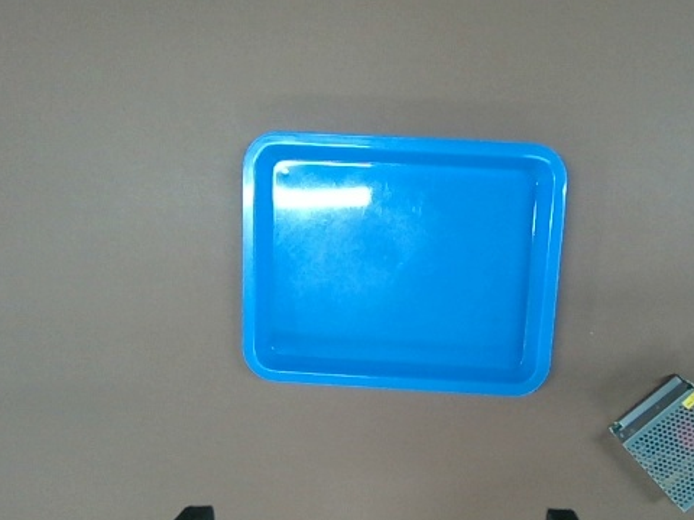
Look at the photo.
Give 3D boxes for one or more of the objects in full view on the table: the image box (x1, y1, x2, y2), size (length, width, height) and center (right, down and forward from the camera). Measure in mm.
- blue plastic tray: [243, 133, 567, 396]; [331, 262, 30]; [58, 7, 606] mm

